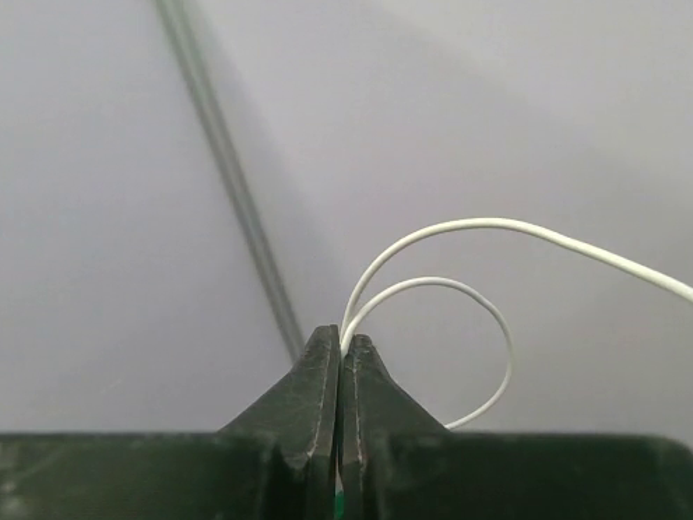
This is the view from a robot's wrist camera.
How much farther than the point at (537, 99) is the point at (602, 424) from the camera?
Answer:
The point at (602, 424) is farther by 0.124 metres.
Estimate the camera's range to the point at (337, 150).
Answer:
About 0.756 metres from the camera.
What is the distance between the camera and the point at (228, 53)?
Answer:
0.796 metres from the camera.
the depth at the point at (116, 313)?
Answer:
Looks like 0.739 metres.
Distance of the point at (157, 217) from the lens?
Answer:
The camera is 0.784 metres from the point at (157, 217).
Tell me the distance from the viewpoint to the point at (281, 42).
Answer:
0.732 metres, roughly.
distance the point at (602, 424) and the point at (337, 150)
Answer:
Around 0.505 metres, point to point.
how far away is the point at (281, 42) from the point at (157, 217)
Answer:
Around 0.296 metres.
